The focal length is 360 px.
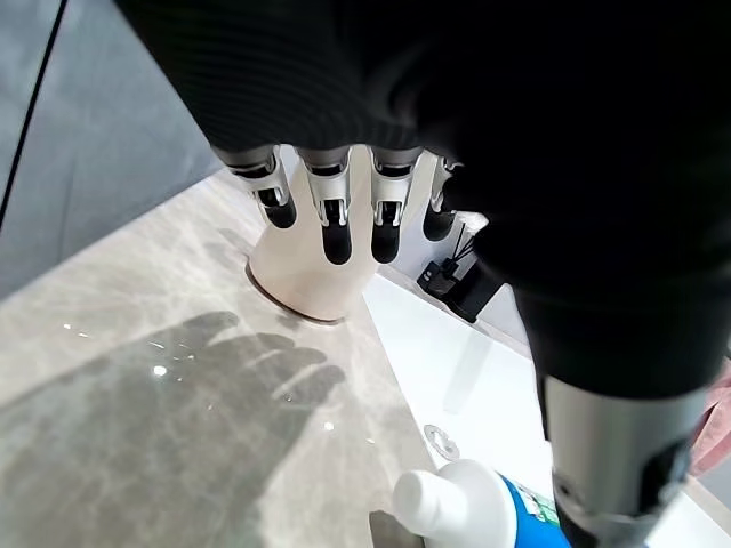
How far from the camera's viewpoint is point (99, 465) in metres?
0.108

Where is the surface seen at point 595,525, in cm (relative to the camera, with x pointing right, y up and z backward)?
(4.8, -5.0, -7.7)

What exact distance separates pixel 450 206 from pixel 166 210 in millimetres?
277

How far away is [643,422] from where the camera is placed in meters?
0.063

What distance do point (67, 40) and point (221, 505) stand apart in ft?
1.685

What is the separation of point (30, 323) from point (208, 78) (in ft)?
0.412

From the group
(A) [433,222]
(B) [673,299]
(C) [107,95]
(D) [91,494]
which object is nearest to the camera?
(B) [673,299]

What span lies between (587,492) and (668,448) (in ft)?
0.062

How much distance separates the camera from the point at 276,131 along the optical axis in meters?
0.084

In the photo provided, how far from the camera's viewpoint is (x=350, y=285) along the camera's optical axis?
0.268 metres

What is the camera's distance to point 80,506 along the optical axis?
9.7 cm

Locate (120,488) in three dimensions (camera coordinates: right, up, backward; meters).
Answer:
(-0.075, -0.058, -0.106)

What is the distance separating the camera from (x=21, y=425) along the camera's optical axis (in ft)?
0.340

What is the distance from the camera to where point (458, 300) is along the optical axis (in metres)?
0.618

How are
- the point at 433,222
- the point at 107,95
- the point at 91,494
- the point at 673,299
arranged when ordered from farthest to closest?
the point at 107,95
the point at 433,222
the point at 91,494
the point at 673,299

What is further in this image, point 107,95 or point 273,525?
point 107,95

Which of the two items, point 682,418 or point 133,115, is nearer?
point 682,418

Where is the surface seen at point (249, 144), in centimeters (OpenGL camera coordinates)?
(-3.1, 3.8, -9.0)

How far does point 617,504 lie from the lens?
7.1 centimetres

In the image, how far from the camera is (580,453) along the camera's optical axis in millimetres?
75

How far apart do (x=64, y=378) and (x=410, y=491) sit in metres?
0.129

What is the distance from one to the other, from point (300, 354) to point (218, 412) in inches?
2.94
